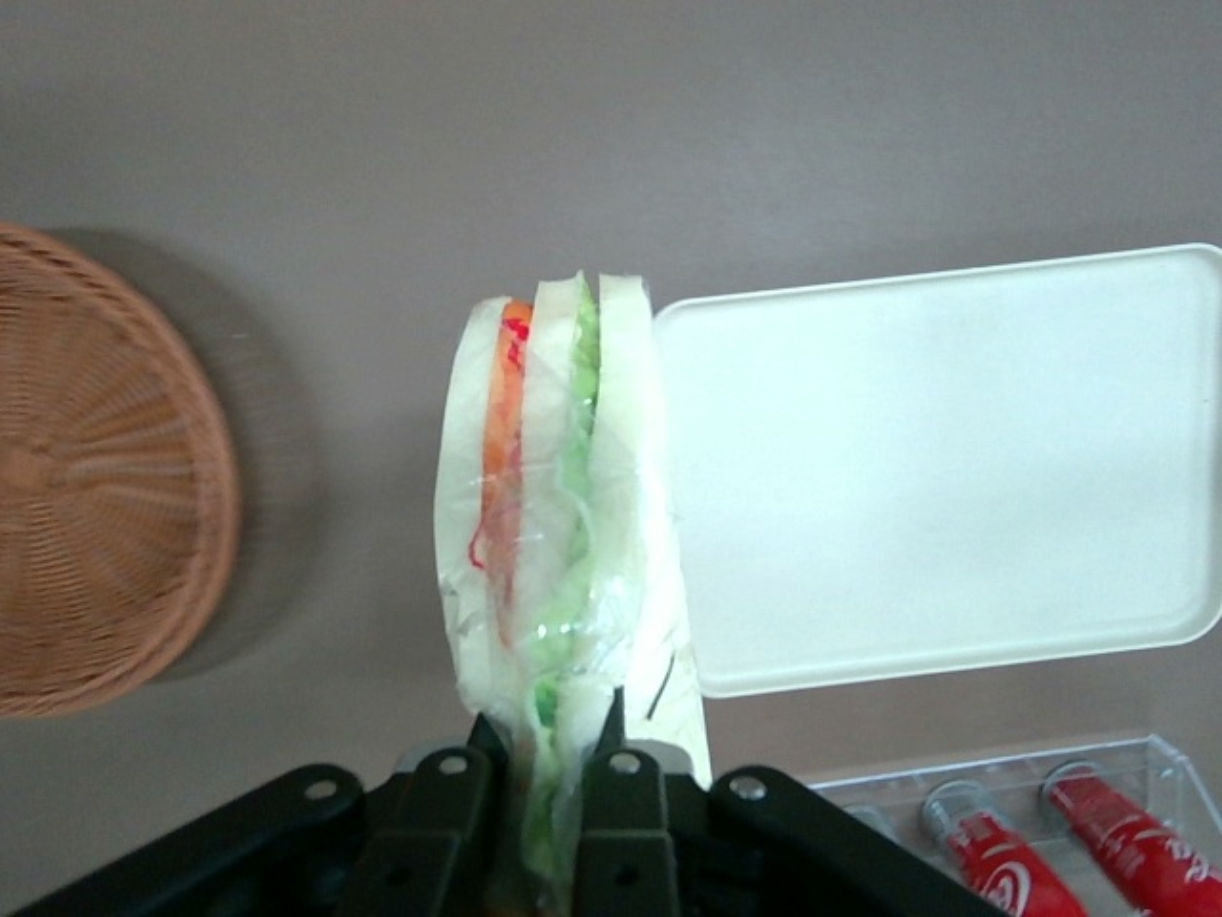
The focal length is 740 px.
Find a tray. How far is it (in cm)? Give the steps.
Position in the image: (936, 480)
Edge pixels: (936, 274), (979, 667)
Apparent span = sqrt((979 - 936)^2 + (667 - 274)^2) = 395 px
Real span ≈ 26.7 cm
Depth = focal length * real span / apparent span = 740 * 26.7 / 395 = 50.0 cm
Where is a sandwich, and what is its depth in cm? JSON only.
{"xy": [558, 537], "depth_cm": 13.7}
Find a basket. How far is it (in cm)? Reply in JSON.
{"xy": [96, 480], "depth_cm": 46.9}
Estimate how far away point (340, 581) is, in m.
0.493
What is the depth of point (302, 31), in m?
0.433
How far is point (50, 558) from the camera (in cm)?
47.9
